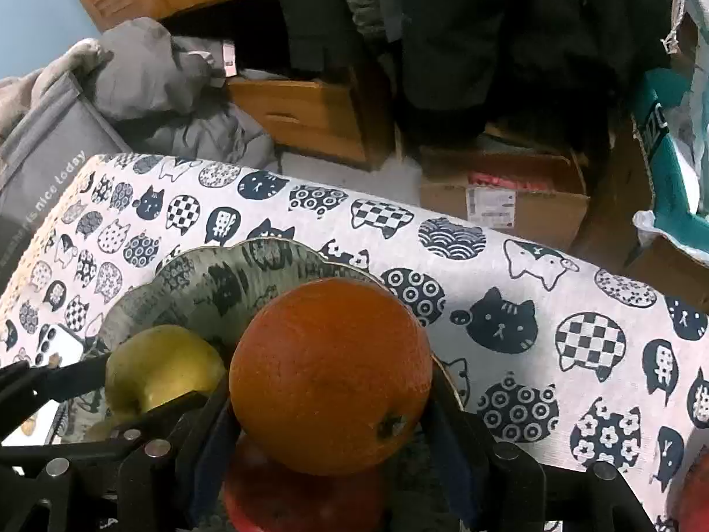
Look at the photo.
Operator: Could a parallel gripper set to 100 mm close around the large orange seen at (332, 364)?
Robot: Yes.
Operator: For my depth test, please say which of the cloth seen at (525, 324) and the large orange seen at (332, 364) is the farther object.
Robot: cloth
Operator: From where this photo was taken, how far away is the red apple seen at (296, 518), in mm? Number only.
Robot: 118
